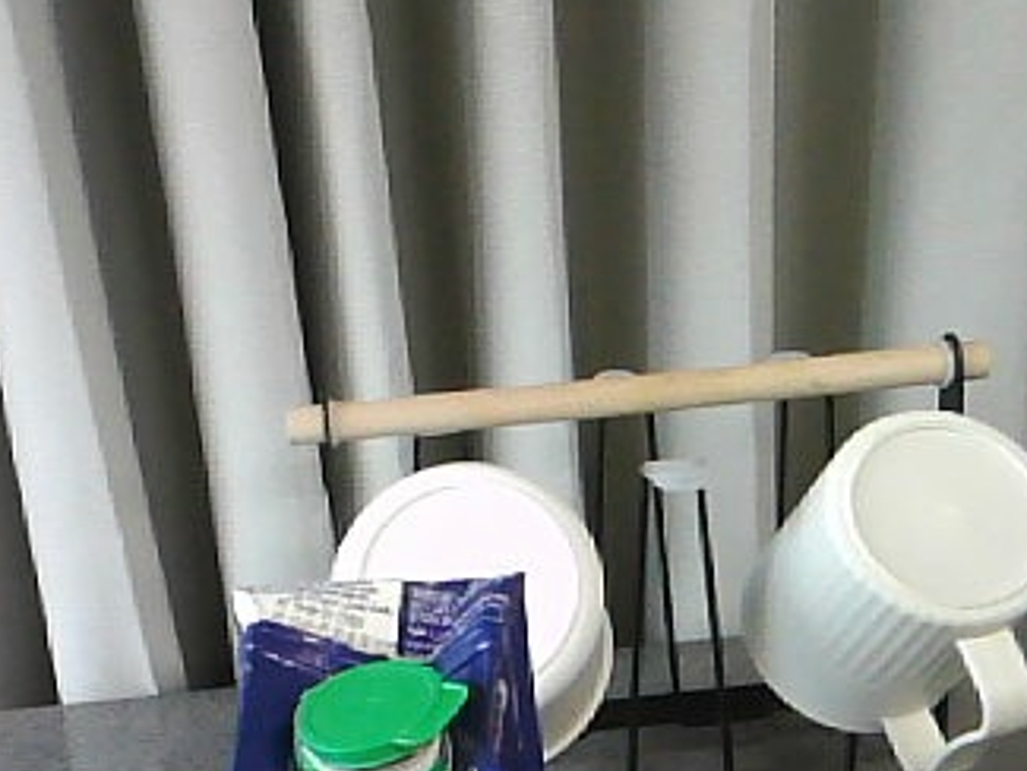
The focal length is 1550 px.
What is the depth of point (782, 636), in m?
0.521
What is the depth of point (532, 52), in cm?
59.0
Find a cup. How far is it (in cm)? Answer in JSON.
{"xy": [892, 582], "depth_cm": 46.4}
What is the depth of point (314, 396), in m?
0.663
